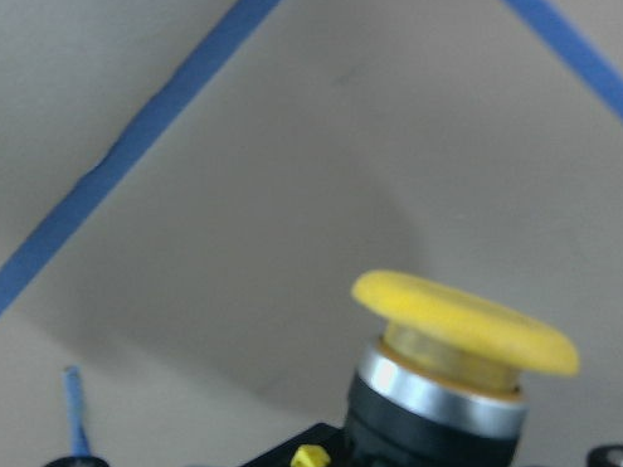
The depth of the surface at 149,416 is 207 millimeters.
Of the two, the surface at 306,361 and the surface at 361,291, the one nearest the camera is the surface at 361,291.
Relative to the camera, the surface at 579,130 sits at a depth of 206 millimeters.
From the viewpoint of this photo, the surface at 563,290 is 213 millimeters away.
